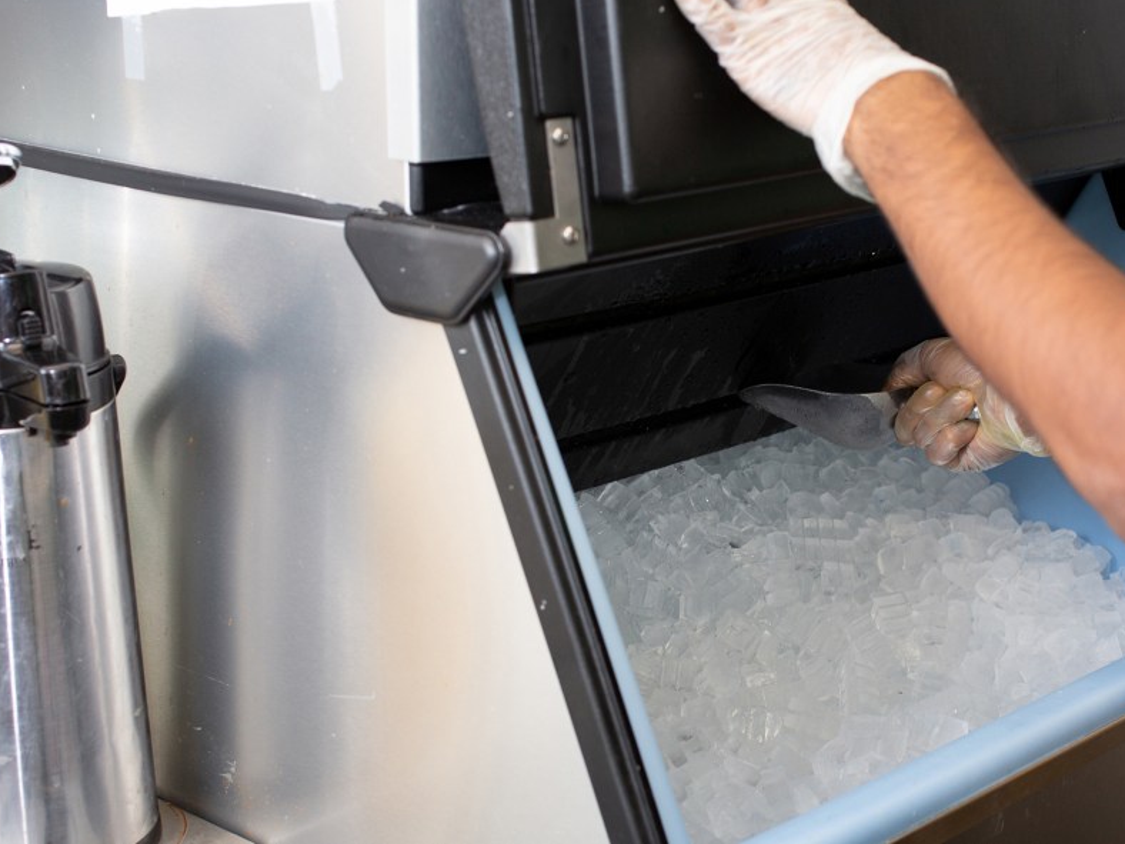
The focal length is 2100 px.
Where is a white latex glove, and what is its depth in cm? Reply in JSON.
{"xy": [952, 410], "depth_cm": 158.3}
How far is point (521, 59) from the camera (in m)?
1.122
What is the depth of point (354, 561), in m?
1.249
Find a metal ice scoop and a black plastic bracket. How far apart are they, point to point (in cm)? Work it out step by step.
Metal ice scoop: pixel (835, 412), depth ≈ 158.3 cm
Black plastic bracket: pixel (424, 264), depth ≈ 115.8 cm
Offset across the image ≈ 26.6 cm
Depth offset = 158.3 − 115.8 = 42.5 cm
Straight-line distance = √(offset across the image² + depth offset²) = √(26.6² + 42.5²) = 50.1 cm
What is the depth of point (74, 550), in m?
1.254
